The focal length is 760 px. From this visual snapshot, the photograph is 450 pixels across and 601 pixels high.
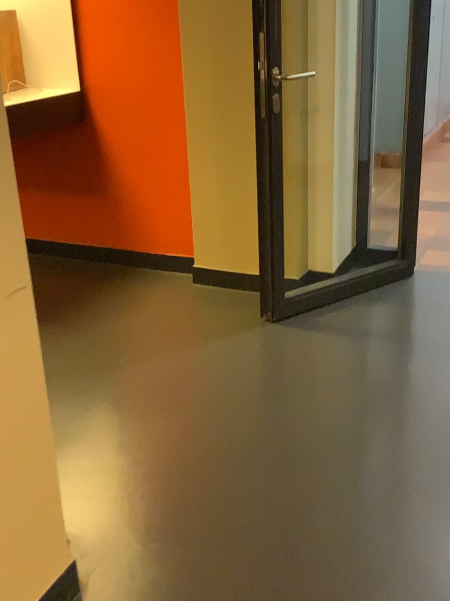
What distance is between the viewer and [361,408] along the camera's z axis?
2.62m

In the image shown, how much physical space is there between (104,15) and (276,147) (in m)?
1.20

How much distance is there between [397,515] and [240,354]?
3.63 feet

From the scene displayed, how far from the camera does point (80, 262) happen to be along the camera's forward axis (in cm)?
410

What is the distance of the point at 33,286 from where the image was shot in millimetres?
3784

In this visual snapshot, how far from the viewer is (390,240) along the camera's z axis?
4.38 meters

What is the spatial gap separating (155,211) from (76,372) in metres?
1.20

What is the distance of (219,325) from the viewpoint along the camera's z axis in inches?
130

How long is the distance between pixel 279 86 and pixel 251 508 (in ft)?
5.50

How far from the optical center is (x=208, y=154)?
11.6ft

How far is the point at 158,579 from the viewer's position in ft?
6.30

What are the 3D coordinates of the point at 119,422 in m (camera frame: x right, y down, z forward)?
(-0.36, 0.41, 2.61)

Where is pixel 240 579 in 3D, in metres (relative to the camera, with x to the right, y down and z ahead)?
(0.04, 0.69, 1.90)

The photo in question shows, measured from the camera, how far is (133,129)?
148 inches

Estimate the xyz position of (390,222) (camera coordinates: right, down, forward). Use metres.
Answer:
(1.02, -0.48, 4.60)

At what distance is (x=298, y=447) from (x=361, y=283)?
1.38 m

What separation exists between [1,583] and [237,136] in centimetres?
225

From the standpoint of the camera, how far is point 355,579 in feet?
6.14
